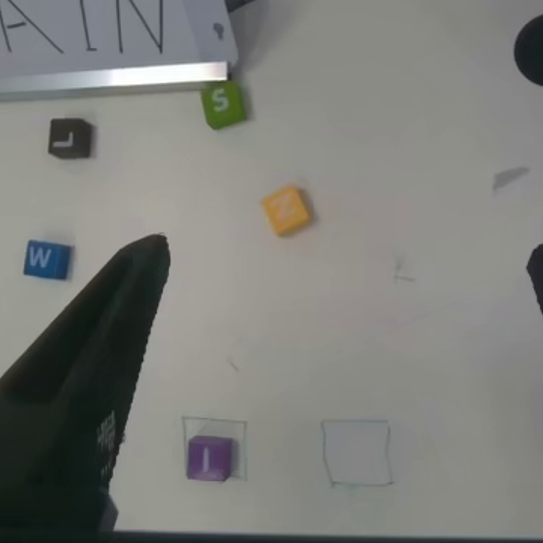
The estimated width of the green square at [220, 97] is 3.1 centimetres.
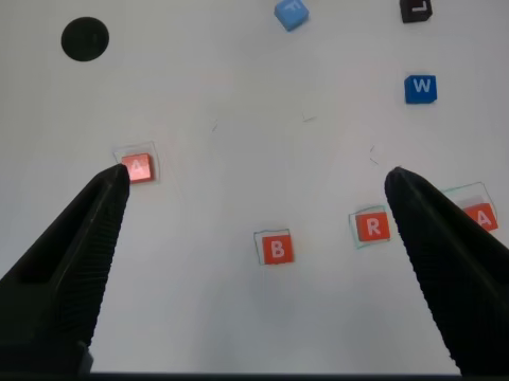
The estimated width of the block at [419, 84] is 3.5 centimetres.
